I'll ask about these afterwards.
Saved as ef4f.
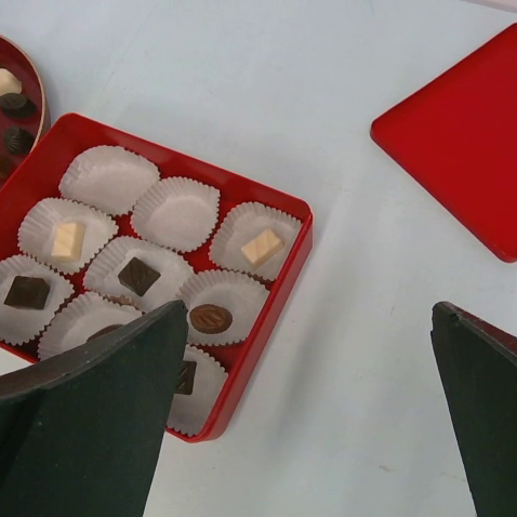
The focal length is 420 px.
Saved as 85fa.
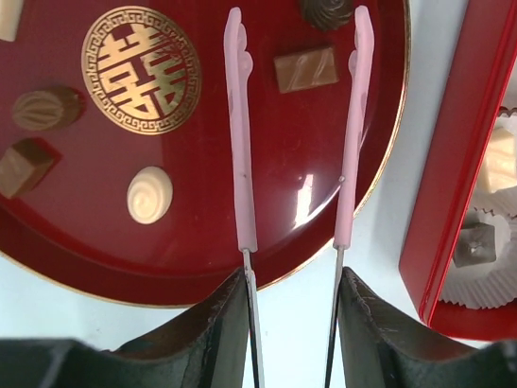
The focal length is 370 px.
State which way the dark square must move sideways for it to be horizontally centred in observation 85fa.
left
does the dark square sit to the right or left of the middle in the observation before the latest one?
left
